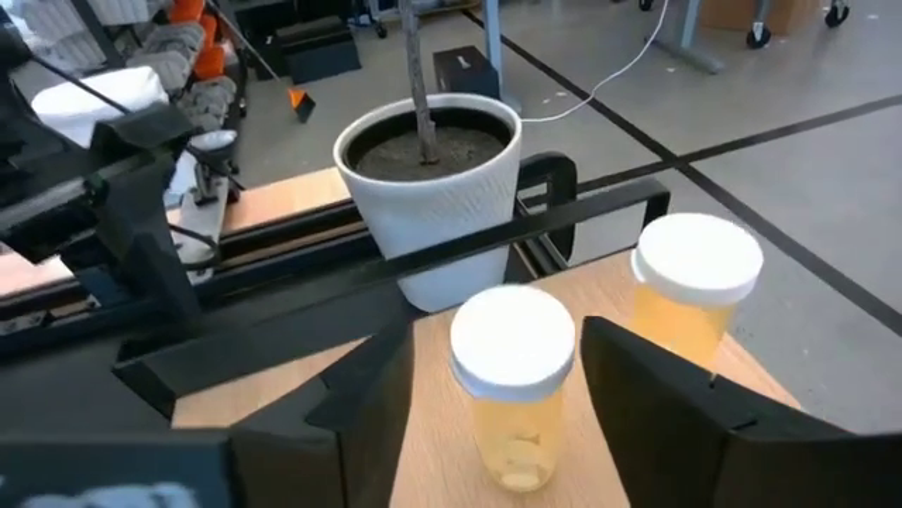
Which way is the pot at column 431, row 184, left or right of the gripper jaws?
Answer: In this image, the pot sits on the gripper's left.
From the tips of the fingers, how far forward along the approach axis is the pot?
Answer: The forward offset of the pot from the gripper's fingertips along the gripper's axis is 17.5cm.
What is the distance that the fingertips are from the yellow bottle?
Answer: The yellow bottle sits 2.0cm from the gripper's fingertips.
